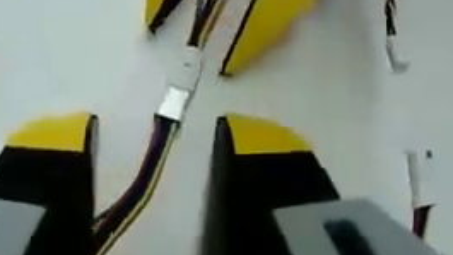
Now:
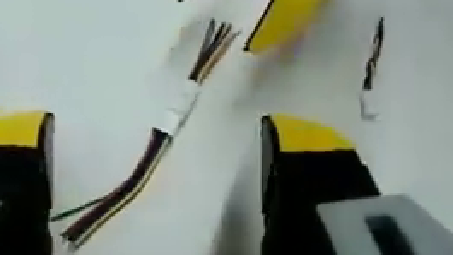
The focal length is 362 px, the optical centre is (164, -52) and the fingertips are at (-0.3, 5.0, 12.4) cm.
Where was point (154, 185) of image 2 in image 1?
[165, 177]
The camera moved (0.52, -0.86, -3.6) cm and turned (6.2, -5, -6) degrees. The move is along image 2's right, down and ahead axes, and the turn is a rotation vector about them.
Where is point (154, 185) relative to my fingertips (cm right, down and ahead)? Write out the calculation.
In image 1: (165, 177)
Lens distortion: too large to triangulate
Depth ≈ 13.3 cm
Right of the camera ≈ -0.4 cm
Down from the camera ≈ 10.3 cm
Offset = (right, down, depth) − fingertips = (-0.4, 10.3, 13.3) − (-0.3, 5.0, 12.4) = (-0.1, 5.3, 0.9) cm
Between the fingers? no
